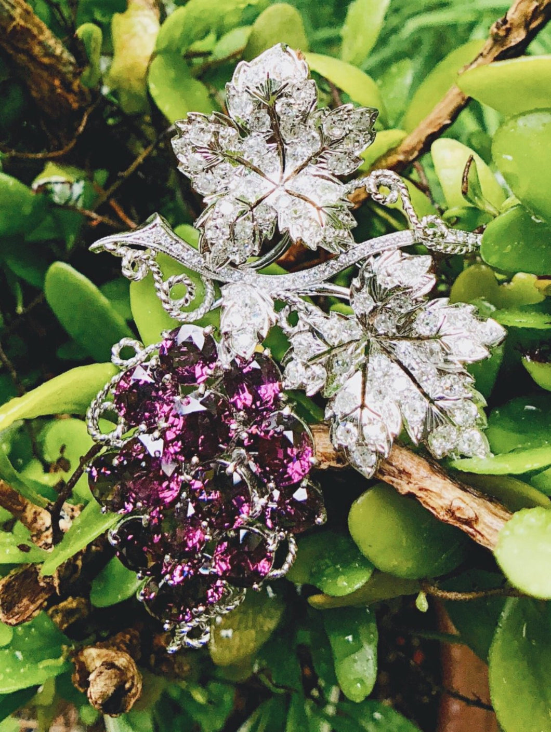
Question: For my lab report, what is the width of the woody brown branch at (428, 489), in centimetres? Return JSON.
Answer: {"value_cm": 0.5}

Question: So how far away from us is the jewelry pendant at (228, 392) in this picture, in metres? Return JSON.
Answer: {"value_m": 0.099}

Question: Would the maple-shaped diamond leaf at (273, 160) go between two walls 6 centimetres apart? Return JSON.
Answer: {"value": true}

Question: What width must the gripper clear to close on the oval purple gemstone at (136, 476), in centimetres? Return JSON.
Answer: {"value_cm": 0.8}

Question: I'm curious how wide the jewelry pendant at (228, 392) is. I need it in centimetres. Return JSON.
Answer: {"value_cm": 5.1}

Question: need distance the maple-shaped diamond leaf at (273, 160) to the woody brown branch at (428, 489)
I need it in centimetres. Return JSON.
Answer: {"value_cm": 4.3}

